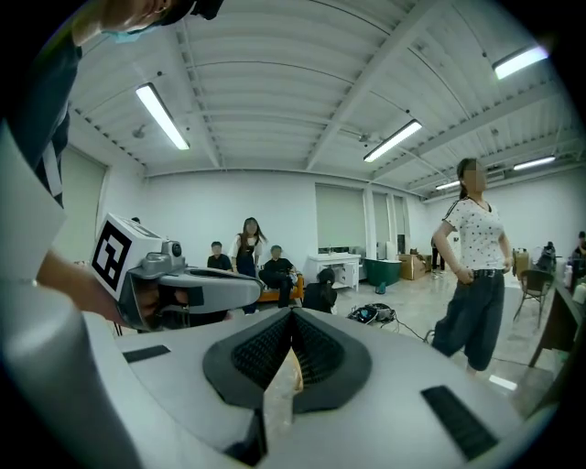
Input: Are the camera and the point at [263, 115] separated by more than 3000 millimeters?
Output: no
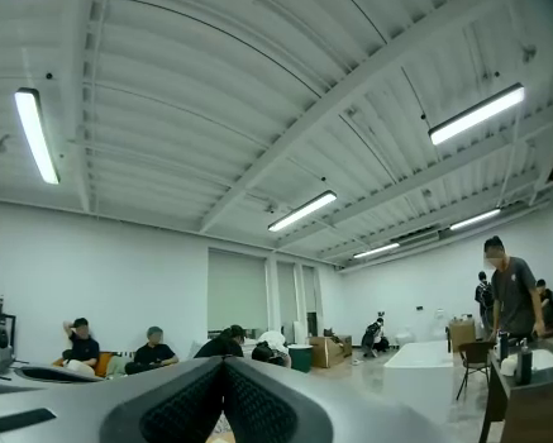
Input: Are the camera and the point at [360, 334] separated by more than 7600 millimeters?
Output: no
